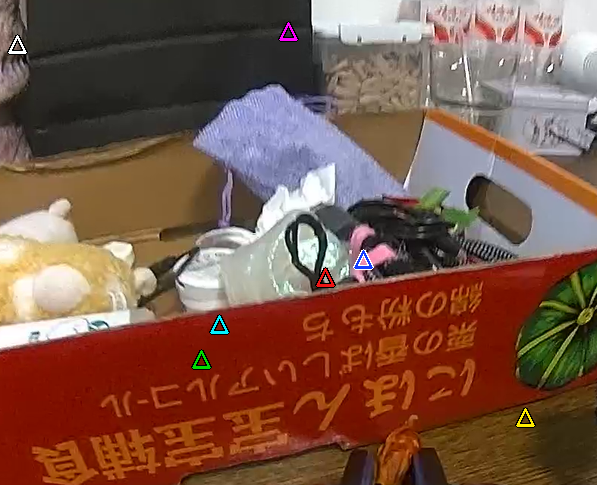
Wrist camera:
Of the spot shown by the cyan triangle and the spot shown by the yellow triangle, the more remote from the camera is the spot shown by the yellow triangle.
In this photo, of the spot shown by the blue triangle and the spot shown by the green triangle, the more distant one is the spot shown by the blue triangle.
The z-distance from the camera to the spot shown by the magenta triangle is 480 mm.
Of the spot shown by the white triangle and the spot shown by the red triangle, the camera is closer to the spot shown by the red triangle.
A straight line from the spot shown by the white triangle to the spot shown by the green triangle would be 451 mm long.
